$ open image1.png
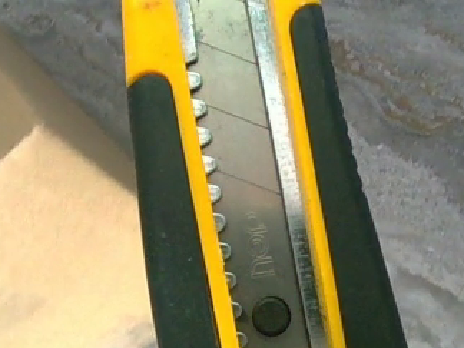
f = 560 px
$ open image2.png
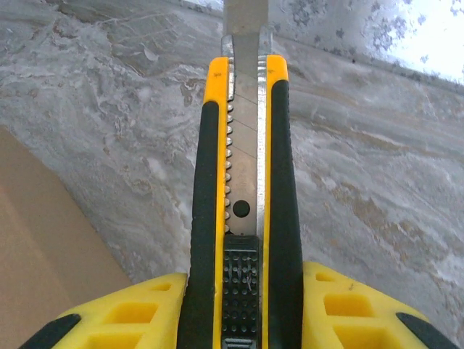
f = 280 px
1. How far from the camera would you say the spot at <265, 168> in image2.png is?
That's 0.086 m.
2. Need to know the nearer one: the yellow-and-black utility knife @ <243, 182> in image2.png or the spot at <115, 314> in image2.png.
It's the spot at <115, 314> in image2.png.
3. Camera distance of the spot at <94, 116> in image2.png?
The camera is 0.341 m from the spot at <94, 116> in image2.png.
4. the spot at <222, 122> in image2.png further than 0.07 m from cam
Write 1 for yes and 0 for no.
1
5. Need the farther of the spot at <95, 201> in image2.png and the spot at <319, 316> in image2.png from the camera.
That's the spot at <95, 201> in image2.png.
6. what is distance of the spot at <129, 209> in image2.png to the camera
Approximately 0.289 m.
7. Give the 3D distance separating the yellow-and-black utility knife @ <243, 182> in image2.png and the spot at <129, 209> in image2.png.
That's roughly 0.231 m.
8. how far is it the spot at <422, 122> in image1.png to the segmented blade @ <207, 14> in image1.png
I'd say 0.213 m.
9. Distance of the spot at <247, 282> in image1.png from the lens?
The depth is 0.083 m.
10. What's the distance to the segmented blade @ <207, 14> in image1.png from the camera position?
The segmented blade @ <207, 14> in image1.png sits about 0.088 m away.
